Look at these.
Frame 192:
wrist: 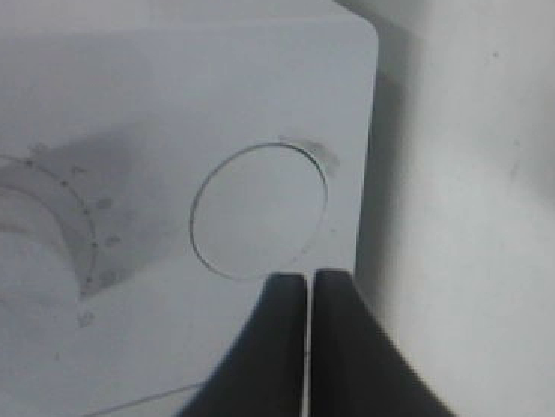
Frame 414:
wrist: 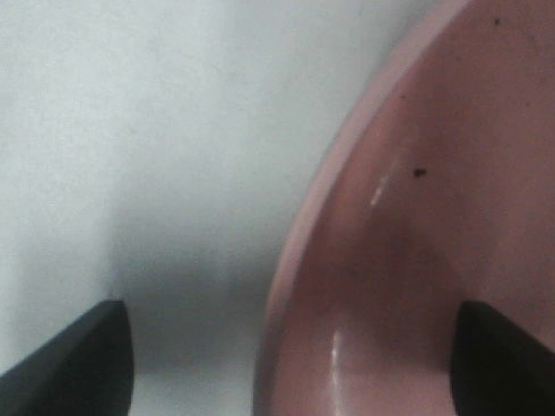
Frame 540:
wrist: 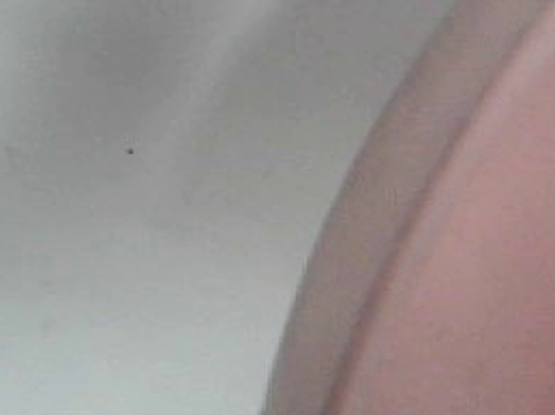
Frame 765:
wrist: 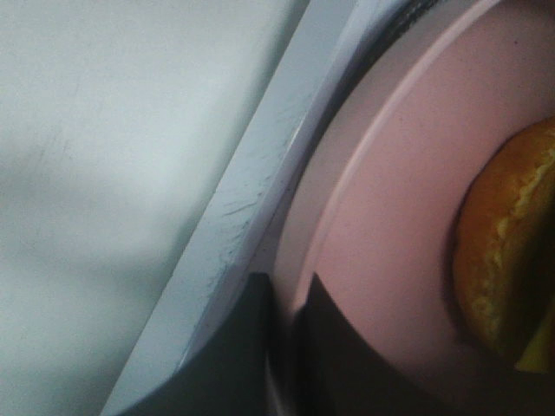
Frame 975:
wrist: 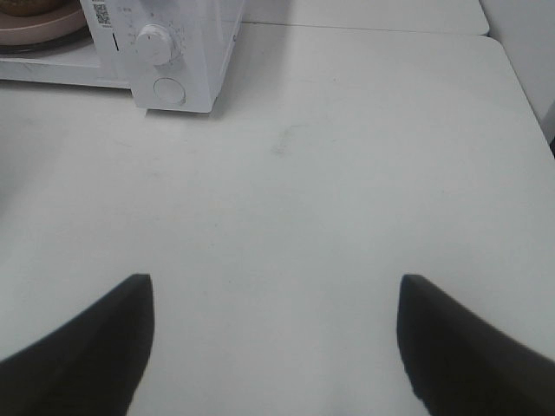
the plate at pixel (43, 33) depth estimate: 523 mm
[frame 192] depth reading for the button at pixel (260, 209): 178 mm
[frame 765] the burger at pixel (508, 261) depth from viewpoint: 131 mm
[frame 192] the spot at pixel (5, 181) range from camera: 149 mm
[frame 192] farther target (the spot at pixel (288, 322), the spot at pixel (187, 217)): The spot at pixel (187, 217)
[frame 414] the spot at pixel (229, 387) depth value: 129 mm
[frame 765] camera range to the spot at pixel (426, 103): 118 mm
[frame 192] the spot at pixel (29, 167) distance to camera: 150 mm
